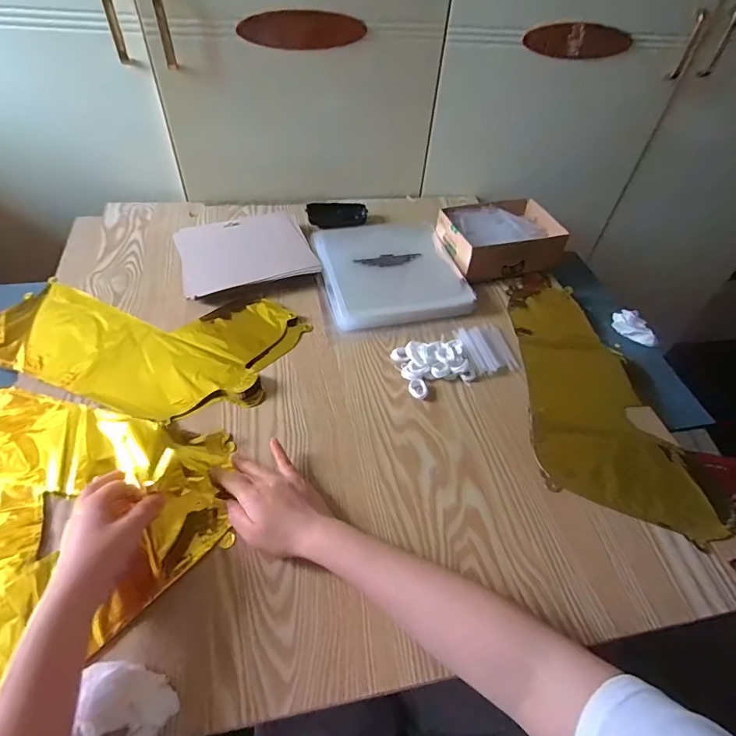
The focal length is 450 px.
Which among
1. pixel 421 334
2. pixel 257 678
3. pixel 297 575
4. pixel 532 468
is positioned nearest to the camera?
pixel 257 678

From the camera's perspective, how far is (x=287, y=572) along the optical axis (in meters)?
0.436

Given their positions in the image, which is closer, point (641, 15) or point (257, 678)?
point (257, 678)

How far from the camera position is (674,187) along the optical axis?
941 mm

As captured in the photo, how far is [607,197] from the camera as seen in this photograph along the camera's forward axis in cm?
107.4

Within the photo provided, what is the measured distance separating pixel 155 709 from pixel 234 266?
57.3cm

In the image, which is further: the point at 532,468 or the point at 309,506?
the point at 532,468

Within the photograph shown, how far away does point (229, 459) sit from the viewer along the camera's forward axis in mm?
502

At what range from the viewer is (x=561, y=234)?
75.9 cm

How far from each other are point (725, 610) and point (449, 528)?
28.5 centimetres

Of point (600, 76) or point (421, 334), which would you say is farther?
point (600, 76)

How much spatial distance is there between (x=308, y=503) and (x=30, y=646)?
0.752ft

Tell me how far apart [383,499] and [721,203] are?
0.903 metres

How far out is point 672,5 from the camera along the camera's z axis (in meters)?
0.832

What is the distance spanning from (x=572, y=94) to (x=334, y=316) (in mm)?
815

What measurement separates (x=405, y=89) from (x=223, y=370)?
0.621 metres

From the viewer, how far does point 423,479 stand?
512mm

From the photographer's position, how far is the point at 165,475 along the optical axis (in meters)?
0.438

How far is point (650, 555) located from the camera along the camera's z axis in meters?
0.482

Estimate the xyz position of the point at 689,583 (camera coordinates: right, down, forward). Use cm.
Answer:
(33.5, 22.5, 46.7)

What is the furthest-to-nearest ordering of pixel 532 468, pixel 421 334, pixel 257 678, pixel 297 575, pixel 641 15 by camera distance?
1. pixel 641 15
2. pixel 421 334
3. pixel 532 468
4. pixel 297 575
5. pixel 257 678

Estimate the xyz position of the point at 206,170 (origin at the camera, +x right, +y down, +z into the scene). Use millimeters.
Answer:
(-297, -363, 825)

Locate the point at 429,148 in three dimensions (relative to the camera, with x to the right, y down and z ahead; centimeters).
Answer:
(12.3, -43.4, 88.7)
